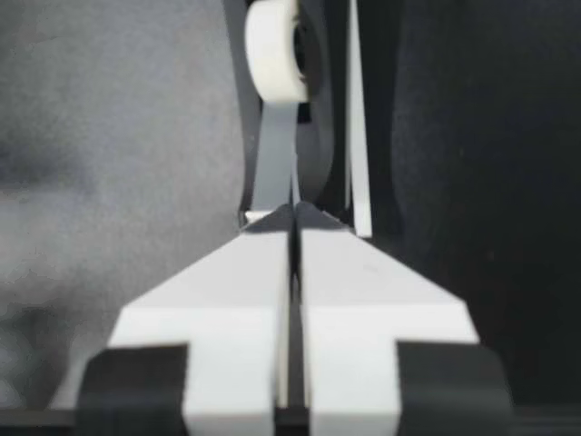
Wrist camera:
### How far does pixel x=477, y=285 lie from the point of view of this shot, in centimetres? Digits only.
30.2

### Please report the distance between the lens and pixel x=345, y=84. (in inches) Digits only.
11.9

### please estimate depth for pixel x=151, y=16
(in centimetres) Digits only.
37.1

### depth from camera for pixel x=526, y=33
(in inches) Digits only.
11.4

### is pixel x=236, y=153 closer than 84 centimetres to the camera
Yes

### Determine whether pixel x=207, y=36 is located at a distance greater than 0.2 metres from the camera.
Yes

